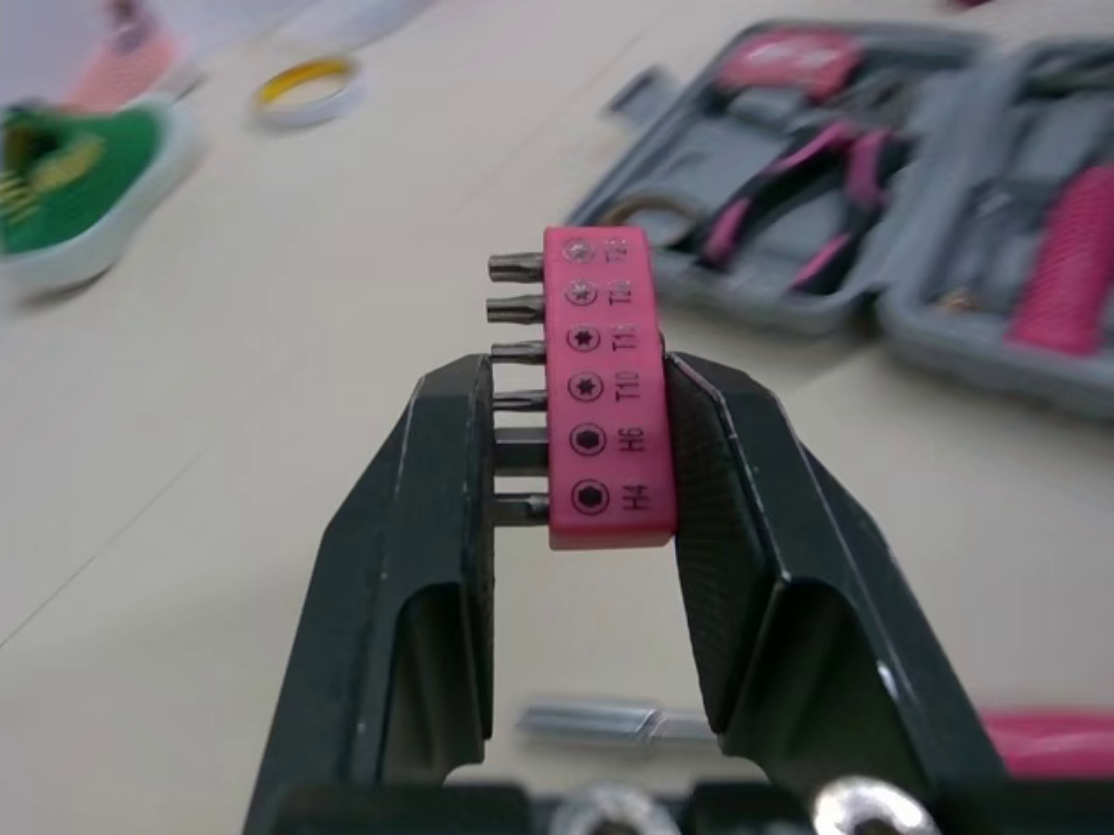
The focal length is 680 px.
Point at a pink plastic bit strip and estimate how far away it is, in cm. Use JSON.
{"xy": [613, 500], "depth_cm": 8.4}
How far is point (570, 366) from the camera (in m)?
0.09
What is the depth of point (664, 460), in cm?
8.6
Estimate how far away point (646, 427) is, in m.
0.09
